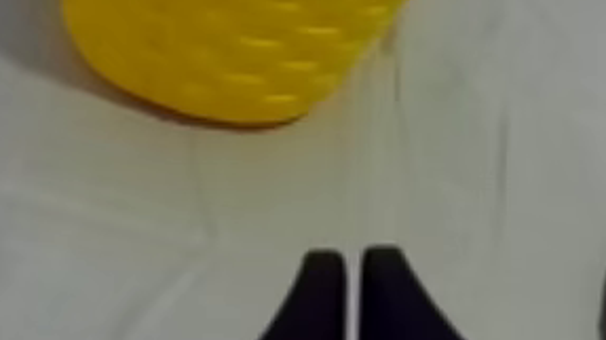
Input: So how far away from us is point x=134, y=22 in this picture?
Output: Looks like 14.8 inches.
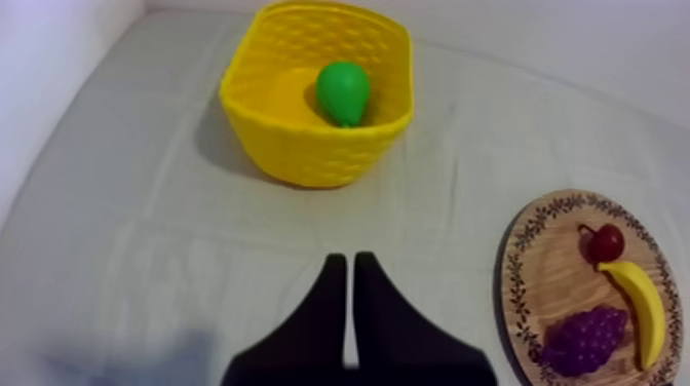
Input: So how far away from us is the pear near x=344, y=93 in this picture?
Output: Looks like 18.5 inches.
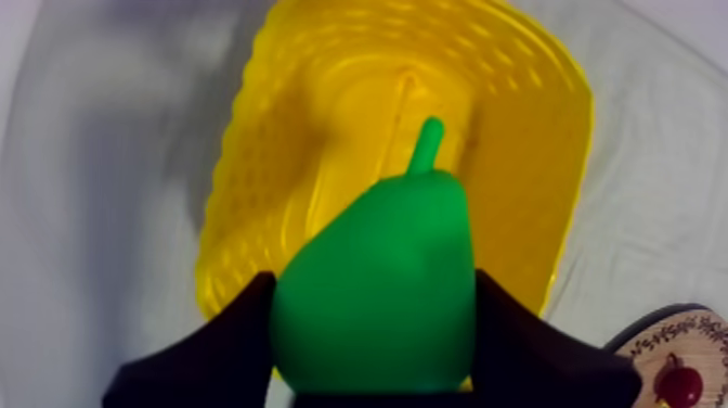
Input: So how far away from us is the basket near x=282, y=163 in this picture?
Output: Looks like 10.4 inches.
